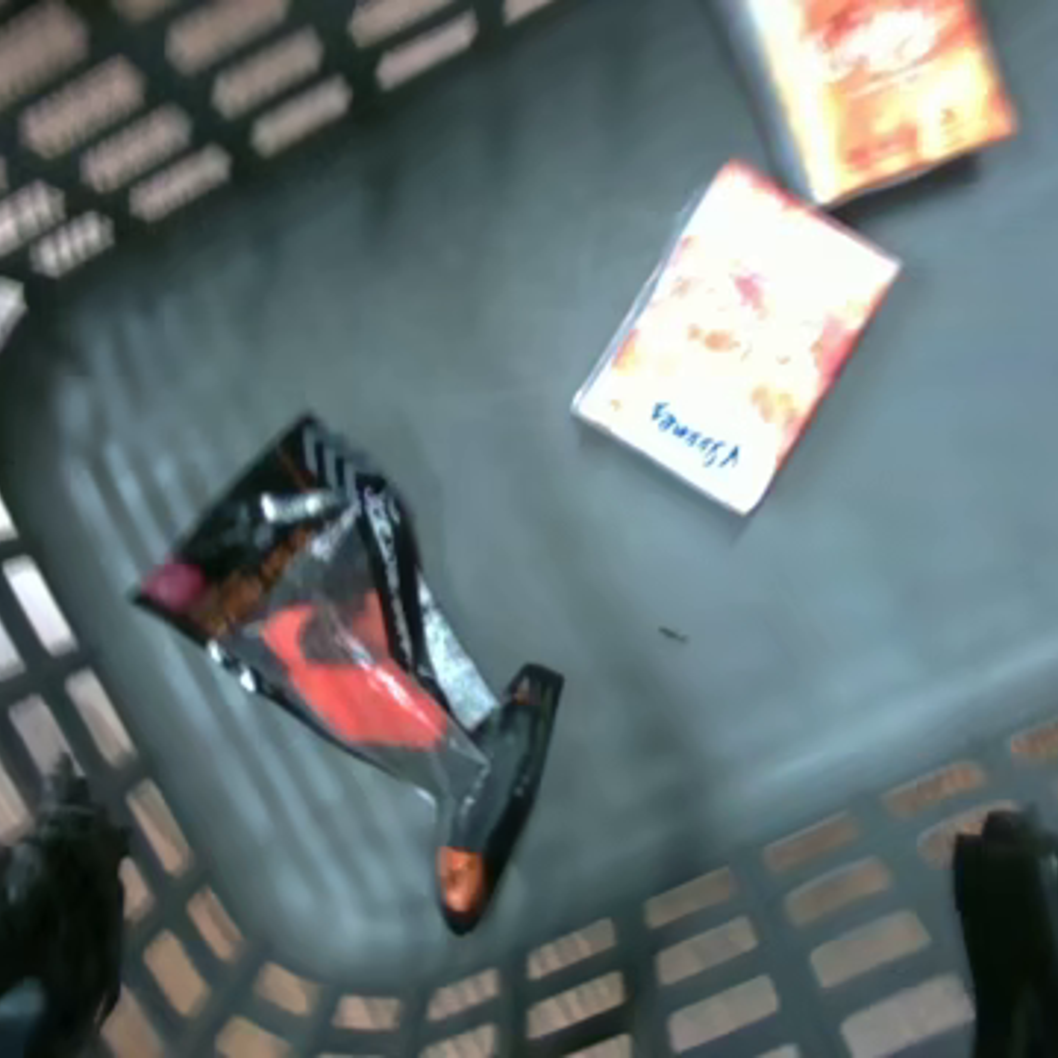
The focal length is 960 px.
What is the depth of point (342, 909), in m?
0.293
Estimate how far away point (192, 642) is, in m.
0.284
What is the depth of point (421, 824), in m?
0.290
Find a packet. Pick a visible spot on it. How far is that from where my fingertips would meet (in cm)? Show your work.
Where the fingertips would meet: pixel (533, 868), depth ≈ 9.5 cm
Packet: pixel (289, 586), depth ≈ 26.5 cm
Forward = object depth - fingertip depth = 26.5 - 9.5 = 17.0 cm
Right of the fingertips ≈ -6.9 cm
Down from the fingertips ≈ -1.8 cm
Straight-line distance = sqrt(forward^2 + right^2 + down^2) = sqrt(17.0^2 + (-6.9)^2 + (-1.8)^2) = 18.4 cm
